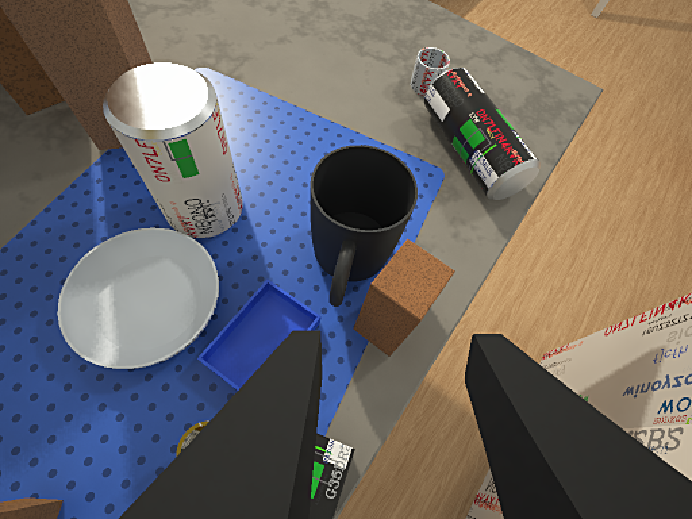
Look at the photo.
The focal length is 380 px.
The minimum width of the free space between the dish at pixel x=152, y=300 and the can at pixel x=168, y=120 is 5 millimeters.
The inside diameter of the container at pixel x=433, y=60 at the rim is 33 millimeters.
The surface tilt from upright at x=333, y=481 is 90°.
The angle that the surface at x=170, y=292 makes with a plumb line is 90°.
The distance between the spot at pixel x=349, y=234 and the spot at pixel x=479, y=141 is 183 millimeters.
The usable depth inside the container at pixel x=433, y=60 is 31 millimeters.
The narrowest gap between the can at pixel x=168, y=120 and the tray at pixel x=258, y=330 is 63 millimeters.
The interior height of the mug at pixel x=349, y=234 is 80 millimeters.
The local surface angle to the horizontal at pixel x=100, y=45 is 90°.
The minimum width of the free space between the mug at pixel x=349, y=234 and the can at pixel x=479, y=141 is 100 millimeters.
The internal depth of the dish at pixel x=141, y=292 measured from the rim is 17 millimeters.
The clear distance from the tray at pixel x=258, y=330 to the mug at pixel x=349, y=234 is 15 millimeters.
